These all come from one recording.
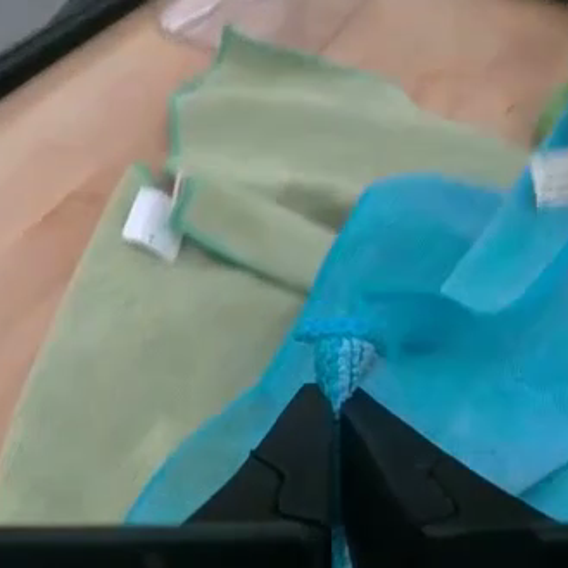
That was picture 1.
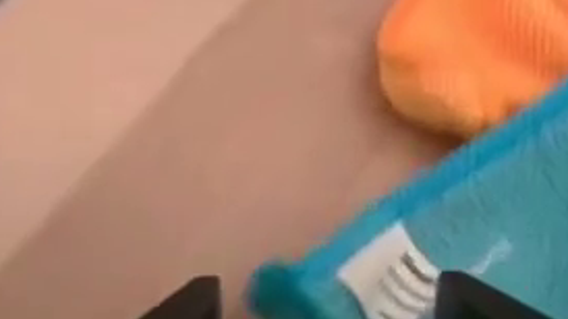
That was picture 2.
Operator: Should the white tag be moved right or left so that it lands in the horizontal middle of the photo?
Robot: left
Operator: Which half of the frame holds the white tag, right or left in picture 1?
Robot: left
